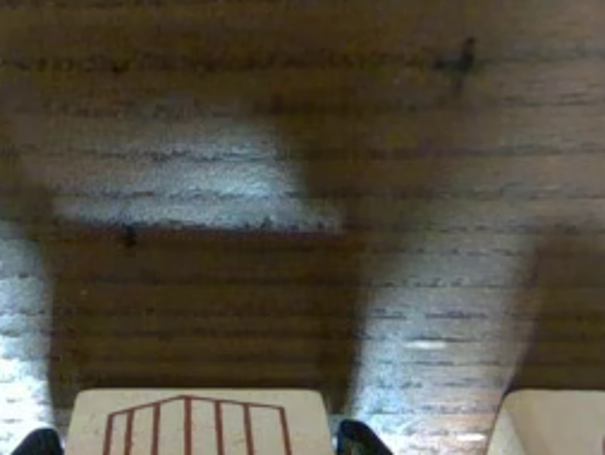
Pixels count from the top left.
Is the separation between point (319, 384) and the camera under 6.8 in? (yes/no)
yes
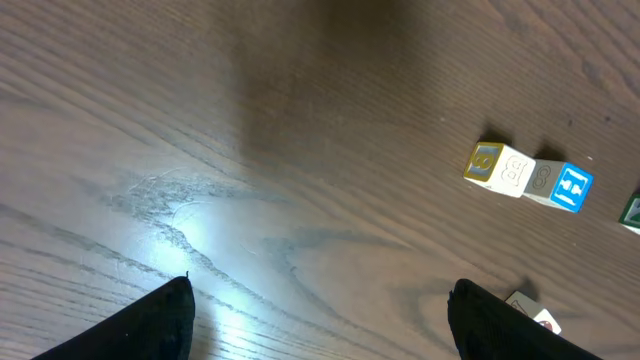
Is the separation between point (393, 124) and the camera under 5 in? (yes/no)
no
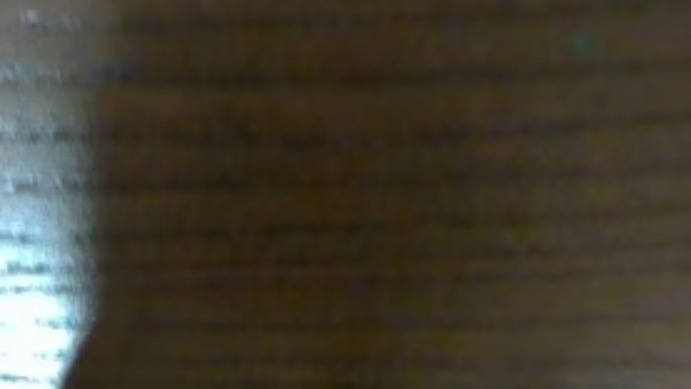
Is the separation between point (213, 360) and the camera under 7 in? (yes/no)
yes
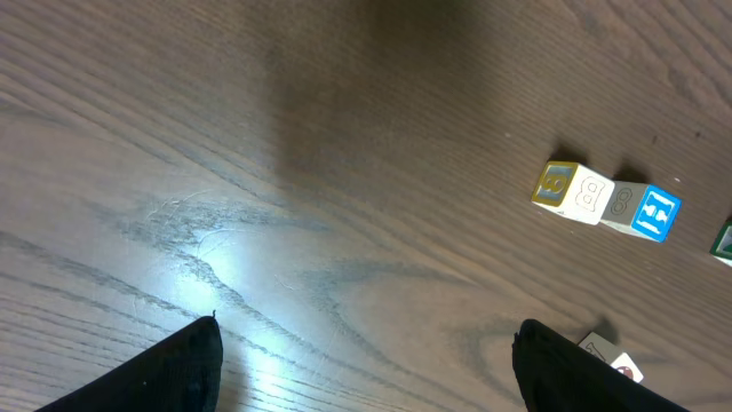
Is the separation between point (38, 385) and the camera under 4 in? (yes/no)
no
